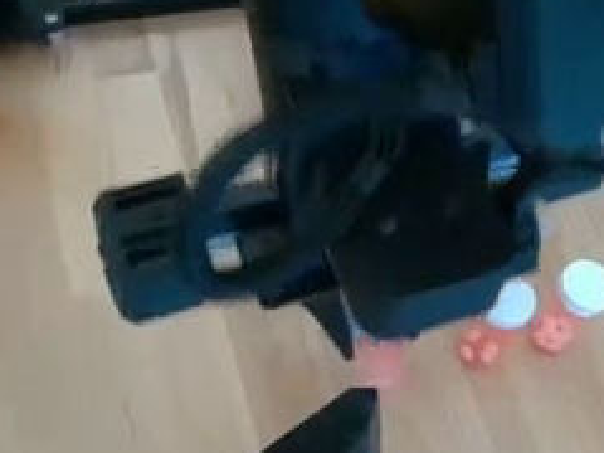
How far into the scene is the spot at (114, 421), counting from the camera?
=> Around 0.535 meters
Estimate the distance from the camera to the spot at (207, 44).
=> Around 0.717 meters
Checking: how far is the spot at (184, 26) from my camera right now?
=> Around 0.726 meters
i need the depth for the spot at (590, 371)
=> Around 0.411 meters
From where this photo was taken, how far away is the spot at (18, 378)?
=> Around 0.548 meters
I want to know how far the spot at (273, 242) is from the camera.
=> Around 0.277 meters
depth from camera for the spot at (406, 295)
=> Around 0.241 meters
